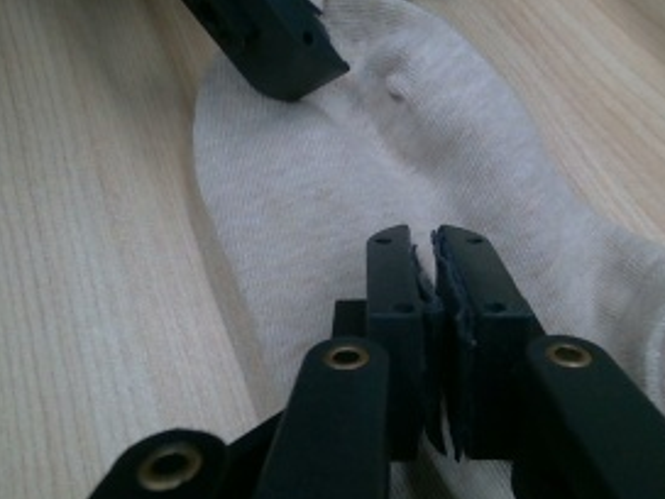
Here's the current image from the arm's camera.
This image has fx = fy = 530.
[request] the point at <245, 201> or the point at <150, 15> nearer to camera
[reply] the point at <245, 201>
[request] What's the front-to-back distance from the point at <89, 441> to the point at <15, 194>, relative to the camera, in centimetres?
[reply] 2.8 cm
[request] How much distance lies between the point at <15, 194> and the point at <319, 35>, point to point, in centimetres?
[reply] 8.5 cm
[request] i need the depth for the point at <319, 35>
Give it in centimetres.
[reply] 10.2 cm
